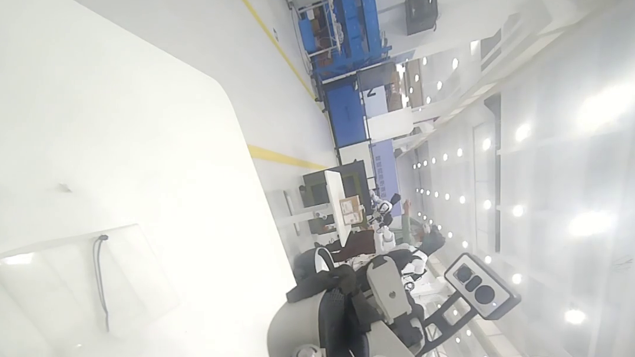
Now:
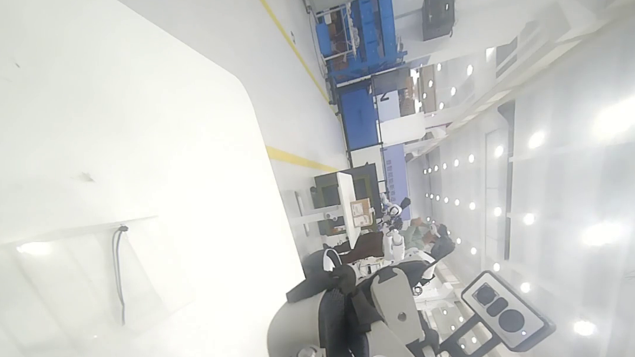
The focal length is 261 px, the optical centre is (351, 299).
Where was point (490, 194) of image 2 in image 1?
[479, 187]
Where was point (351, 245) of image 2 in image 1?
[342, 243]
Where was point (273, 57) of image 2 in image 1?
[256, 55]
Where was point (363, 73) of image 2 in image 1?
[349, 69]
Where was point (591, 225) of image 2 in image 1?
[579, 215]
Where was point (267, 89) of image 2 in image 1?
[251, 88]
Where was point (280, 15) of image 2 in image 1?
[261, 12]
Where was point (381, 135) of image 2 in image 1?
[369, 131]
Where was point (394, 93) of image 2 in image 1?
[380, 88]
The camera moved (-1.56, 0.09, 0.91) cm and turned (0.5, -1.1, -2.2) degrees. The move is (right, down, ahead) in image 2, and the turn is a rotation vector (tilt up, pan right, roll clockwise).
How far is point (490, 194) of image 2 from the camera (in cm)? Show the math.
In image 1: (479, 187)
Lens distortion: small
Without the rotation = (479, 187) rotated by (-0.5, 1.1, 2.2) degrees = (489, 194)
Shift in x = 489 - 490 = -1 px, too small to triangulate
Estimated depth ≈ 603.5 cm
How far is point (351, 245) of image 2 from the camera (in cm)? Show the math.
In image 1: (342, 243)
Lens distortion: small
Without the rotation = (342, 243) rotated by (-0.5, 1.1, 2.2) degrees = (349, 245)
Shift in x = 349 - 351 = -2 px, too small to triangulate
Estimated depth ≈ 213.6 cm
